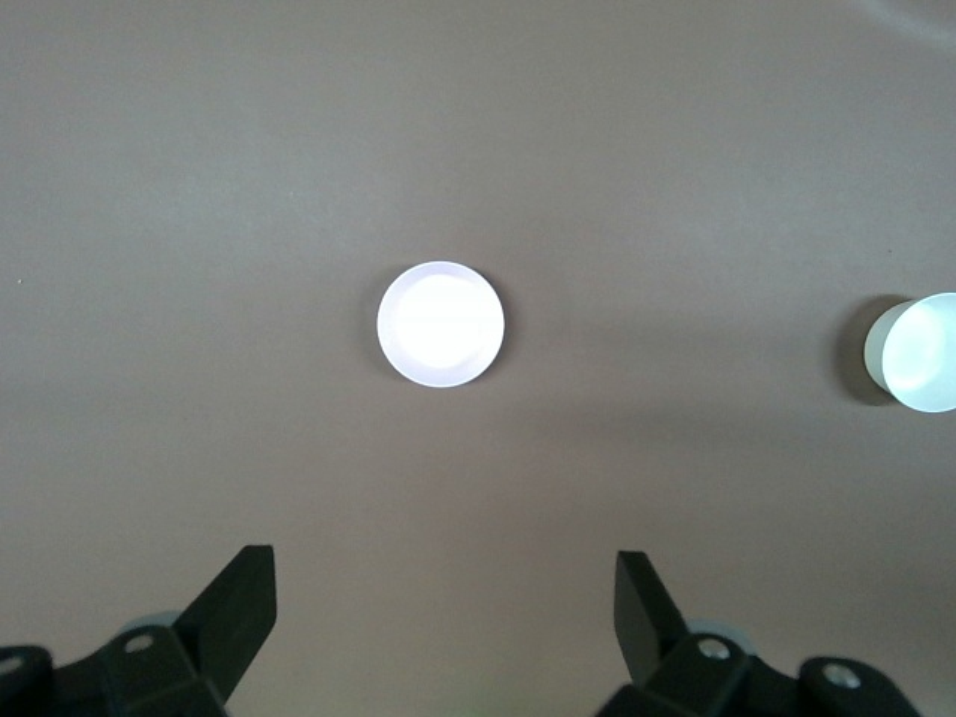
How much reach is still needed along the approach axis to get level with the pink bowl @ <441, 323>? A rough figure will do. About 43 centimeters
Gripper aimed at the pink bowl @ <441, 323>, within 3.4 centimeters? No
